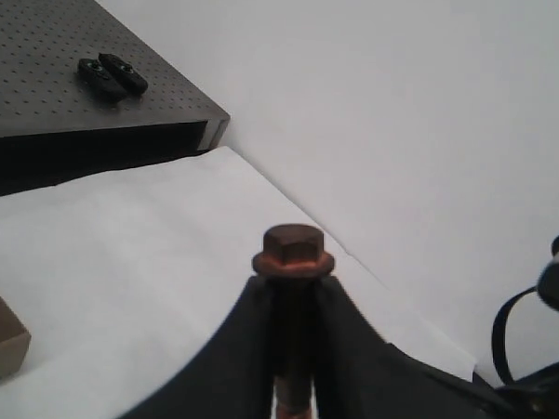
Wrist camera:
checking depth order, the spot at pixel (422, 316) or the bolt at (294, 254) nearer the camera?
the bolt at (294, 254)

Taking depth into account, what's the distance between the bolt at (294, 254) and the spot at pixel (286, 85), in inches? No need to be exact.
27 in

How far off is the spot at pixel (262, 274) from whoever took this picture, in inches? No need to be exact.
4 in

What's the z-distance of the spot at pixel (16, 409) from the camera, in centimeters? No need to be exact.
37 cm

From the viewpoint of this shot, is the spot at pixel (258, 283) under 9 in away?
yes

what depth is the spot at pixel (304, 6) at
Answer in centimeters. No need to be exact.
70 cm

